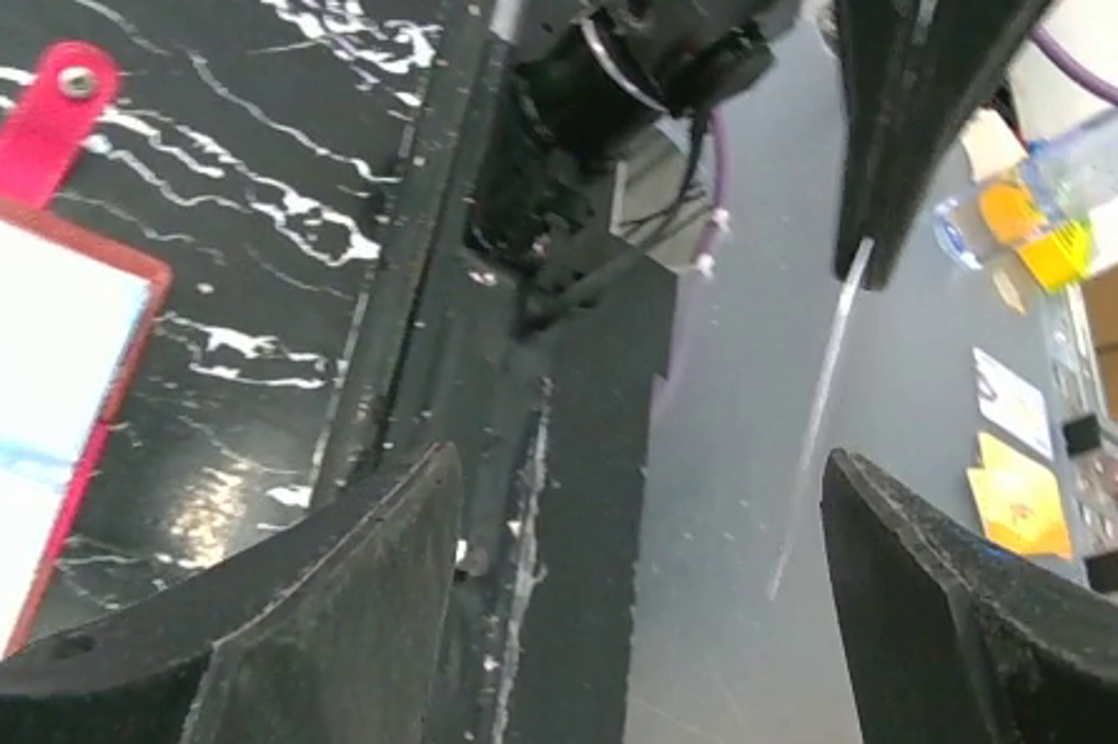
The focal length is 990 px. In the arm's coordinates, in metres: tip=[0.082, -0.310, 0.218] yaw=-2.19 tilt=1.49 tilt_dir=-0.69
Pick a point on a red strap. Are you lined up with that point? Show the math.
Red strap: at (31, 154)
Going straight down, the gripper lands at: (193, 712)
Gap right in the picture ≈ -0.095 m
Gap up in the picture ≈ 0.152 m
Picture right, in the arm's axes = (cos(yaw), sin(yaw)) = (cos(-2.19), sin(-2.19)) = (-0.580, -0.814)
Picture up, in the arm's axes = (-sin(yaw), cos(yaw)) = (0.814, -0.580)
Move = gap right * picture right + gap up * picture up = -0.095 * (-0.580, -0.814) + 0.152 * (0.814, -0.580) = (0.179, -0.011) m
Goal = tip + move = (0.082, -0.310) + (0.179, -0.011) = (0.261, -0.321) m
Length of the move = sqrt(0.179^2 + (-0.011)^2) = 0.179 m
Lined up (within 0.02 m)? 0.179 >= 0.02, so no
